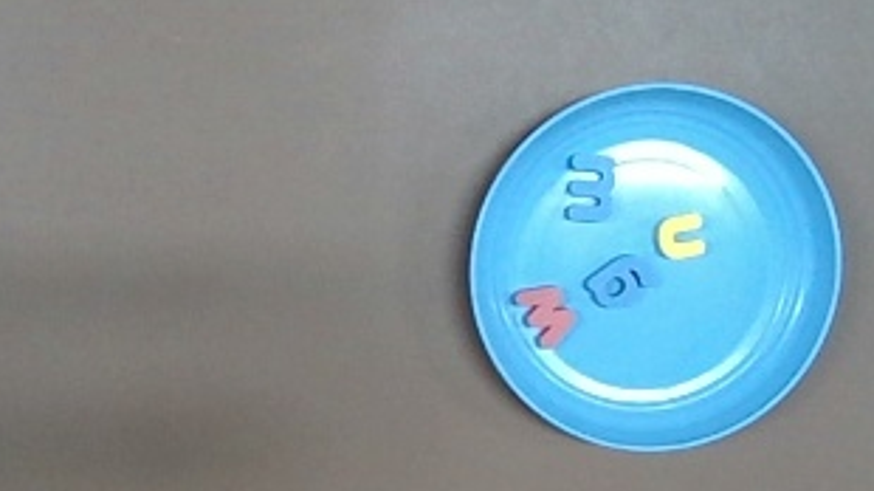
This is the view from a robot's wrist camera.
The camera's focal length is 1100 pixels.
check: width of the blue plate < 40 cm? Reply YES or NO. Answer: YES.
